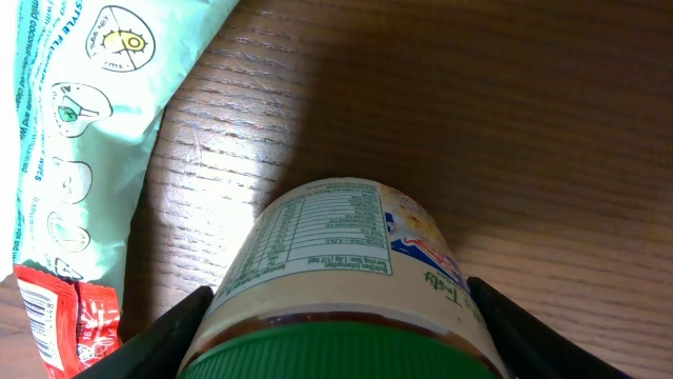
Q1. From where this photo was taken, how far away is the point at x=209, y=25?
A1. about 2.8 in

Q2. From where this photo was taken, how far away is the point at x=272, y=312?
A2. about 2.4 in

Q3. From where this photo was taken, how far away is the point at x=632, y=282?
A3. about 4.6 in

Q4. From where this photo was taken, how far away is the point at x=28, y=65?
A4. about 2.7 in

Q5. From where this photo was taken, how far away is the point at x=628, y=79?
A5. about 3.7 in

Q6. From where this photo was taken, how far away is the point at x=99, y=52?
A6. about 2.6 in

